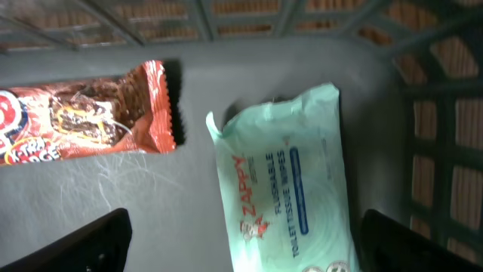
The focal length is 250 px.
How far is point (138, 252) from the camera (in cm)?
15.9
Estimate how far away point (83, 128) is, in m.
0.131
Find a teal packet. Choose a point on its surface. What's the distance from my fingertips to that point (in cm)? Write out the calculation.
Where the fingertips would meet: at (240, 223), depth ≈ 9.5 cm
Teal packet: at (279, 146), depth ≈ 12.5 cm
Ahead = object depth − fingertip depth = 12.5 − 9.5 = 3.0 cm
Right of the fingertips ≈ 1.9 cm
Down from the fingertips ≈ -2.9 cm
Total distance = √(ahead² + right² + down²) = √(3.0² + 1.9² + (-2.9)²) = 4.6 cm
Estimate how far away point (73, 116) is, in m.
0.129
